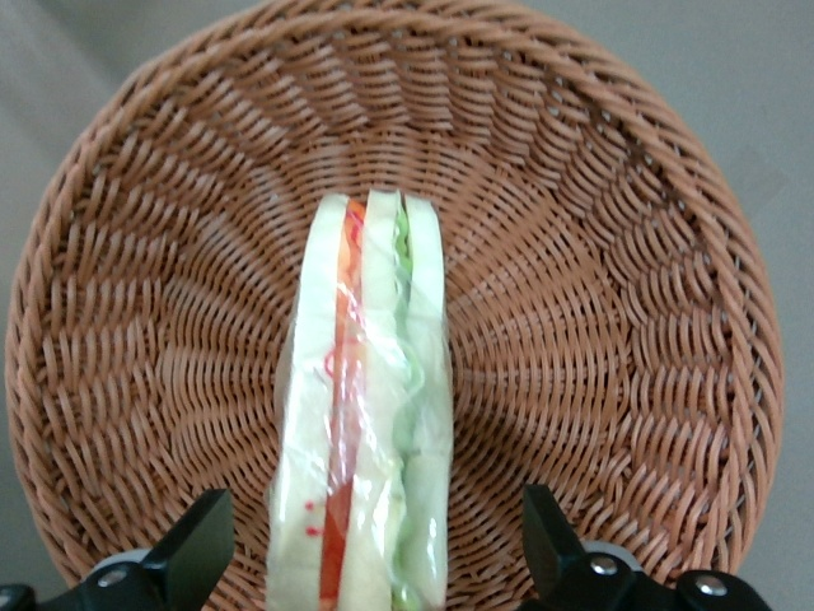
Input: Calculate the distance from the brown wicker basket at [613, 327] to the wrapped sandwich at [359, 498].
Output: 14.0 cm.
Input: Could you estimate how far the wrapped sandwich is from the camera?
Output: 12.6 cm.
